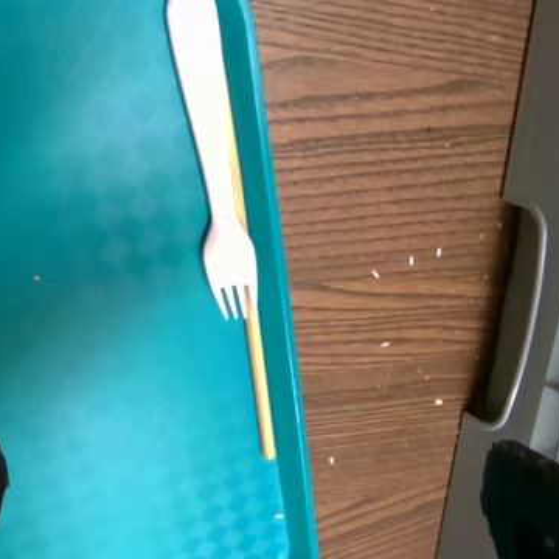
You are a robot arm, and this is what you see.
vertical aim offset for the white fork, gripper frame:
6.7cm up.
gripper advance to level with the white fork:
17.0cm.
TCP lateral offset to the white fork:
2.2cm to the left.
